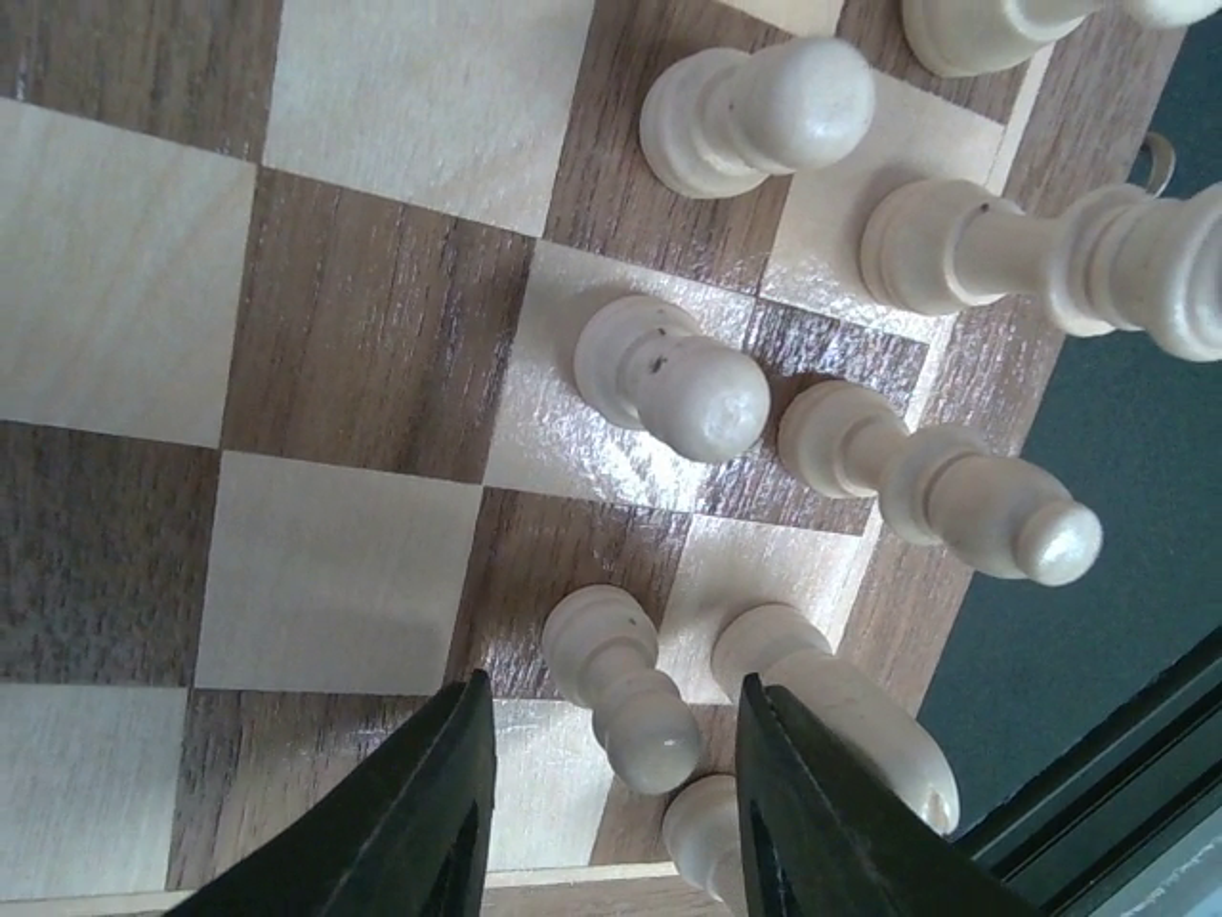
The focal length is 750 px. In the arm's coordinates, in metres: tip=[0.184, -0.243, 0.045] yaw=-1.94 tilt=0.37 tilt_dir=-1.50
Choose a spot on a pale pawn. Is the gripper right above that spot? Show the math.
Pale pawn: at (600, 639)
Where the gripper would land: (618, 721)
Gap right in the picture ~ -0.001 m
Gap up in the picture ~ 0.009 m
Picture right, in the arm's axes = (cos(yaw), sin(yaw)) = (cos(-1.94), sin(-1.94)) = (-0.361, -0.933)
Picture up, in the arm's axes = (-sin(yaw), cos(yaw)) = (0.933, -0.361)
Move = gap right * picture right + gap up * picture up = -0.001 * (-0.361, -0.933) + 0.009 * (0.933, -0.361) = (0.009, -0.002) m
New position = tip + move = (0.184, -0.243) + (0.009, -0.002) = (0.193, -0.245) m
Distance to move = sqrt(0.009**2 + (-0.002)**2) = 0.009 m
Lined up (within 0.02 m)? 0.009 < 0.02, so yes
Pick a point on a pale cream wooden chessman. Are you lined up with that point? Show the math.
Pale cream wooden chessman: at (999, 511)
Where the gripper would land: (618, 721)
Gap right in the picture ~ 0.030 m
Gap up in the picture ~ 0.034 m
Picture right, in the arm's axes = (cos(yaw), sin(yaw)) = (cos(-1.94), sin(-1.94)) = (-0.361, -0.933)
Picture up, in the arm's axes = (-sin(yaw), cos(yaw)) = (0.933, -0.361)
Move = gap right * picture right + gap up * picture up = 0.030 * (-0.361, -0.933) + 0.034 * (0.933, -0.361) = (0.021, -0.040) m
New position = tip + move = (0.184, -0.243) + (0.021, -0.040) = (0.205, -0.283) m
Distance to move = sqrt(0.021**2 + (-0.040)**2) = 0.045 m
Lined up (within 0.02 m)? 0.045 >= 0.02, so no
